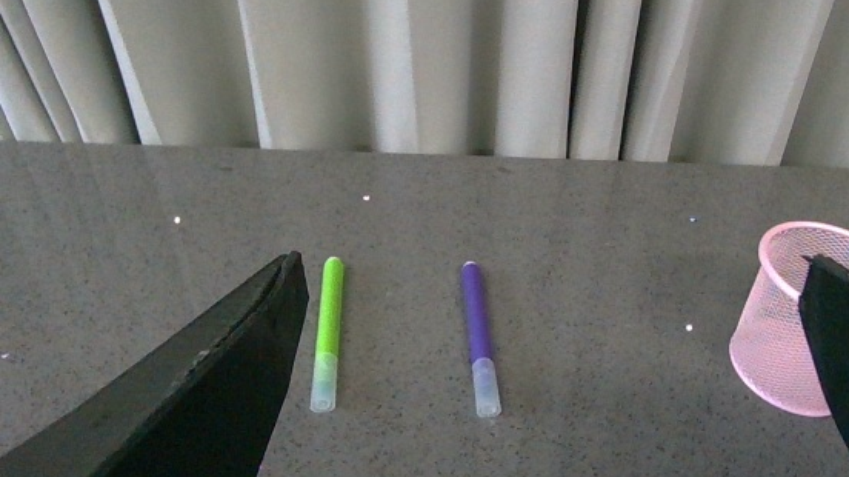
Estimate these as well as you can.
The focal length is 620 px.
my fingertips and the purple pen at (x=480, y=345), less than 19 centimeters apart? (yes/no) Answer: No.
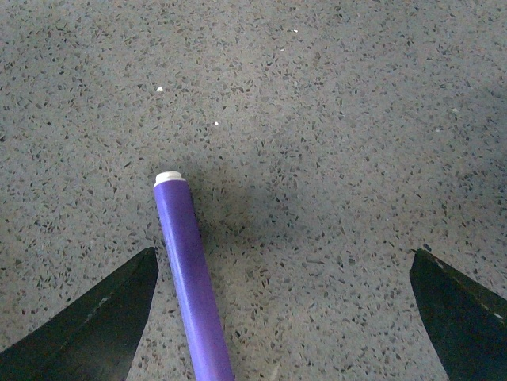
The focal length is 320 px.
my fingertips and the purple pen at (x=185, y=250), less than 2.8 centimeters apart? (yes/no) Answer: No.
